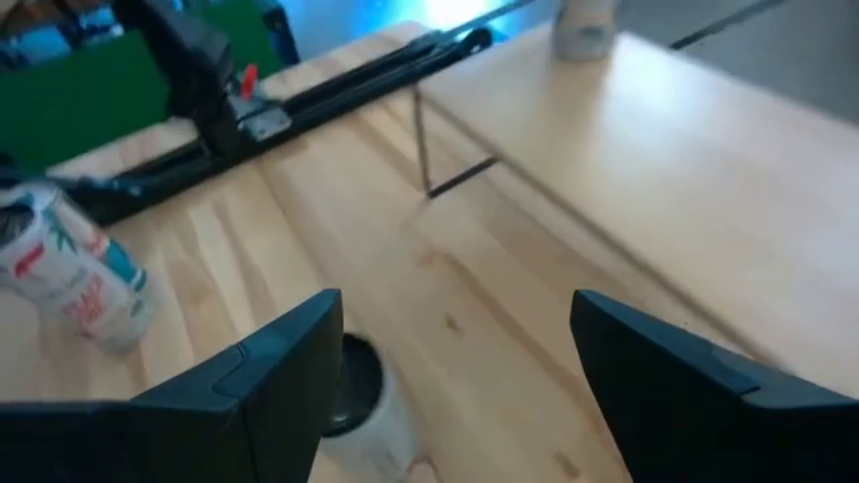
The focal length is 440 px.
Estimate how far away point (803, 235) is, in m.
0.249
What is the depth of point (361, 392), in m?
0.214
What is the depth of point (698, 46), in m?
2.169
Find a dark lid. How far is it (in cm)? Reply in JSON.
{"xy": [363, 374], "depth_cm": 22.0}
